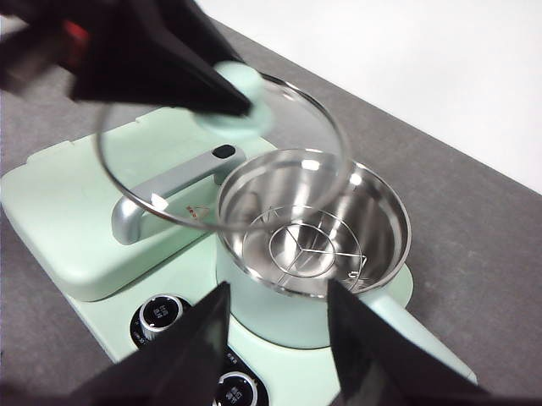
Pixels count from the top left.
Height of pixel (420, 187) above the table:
0 cm.
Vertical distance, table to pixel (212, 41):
28 cm.
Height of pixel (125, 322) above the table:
6 cm.
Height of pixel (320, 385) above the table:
5 cm.
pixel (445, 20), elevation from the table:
17 cm.
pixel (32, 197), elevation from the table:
9 cm.
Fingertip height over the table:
25 cm.
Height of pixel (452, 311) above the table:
0 cm.
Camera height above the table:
36 cm.
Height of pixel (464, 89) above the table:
9 cm.
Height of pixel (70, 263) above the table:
9 cm.
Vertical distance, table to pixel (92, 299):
6 cm.
